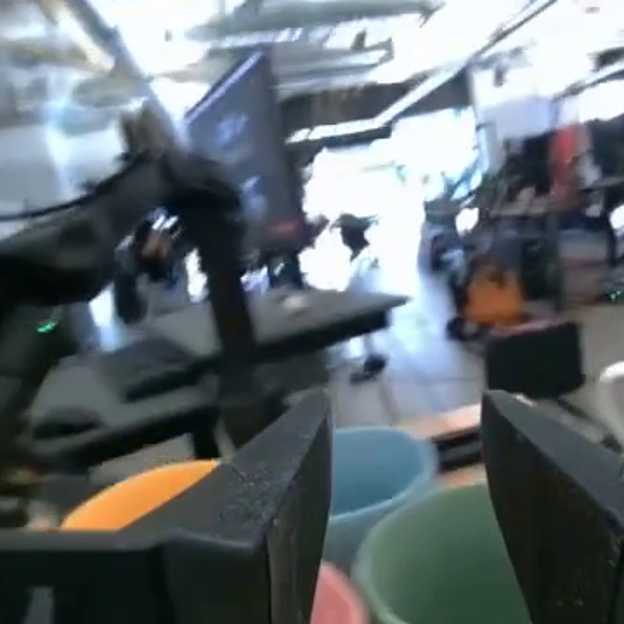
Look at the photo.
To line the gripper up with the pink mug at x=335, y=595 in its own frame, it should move 2.0 centimeters left and 9.6 centimeters down.
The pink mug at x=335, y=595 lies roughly 10.7 centimeters from the fingertips.
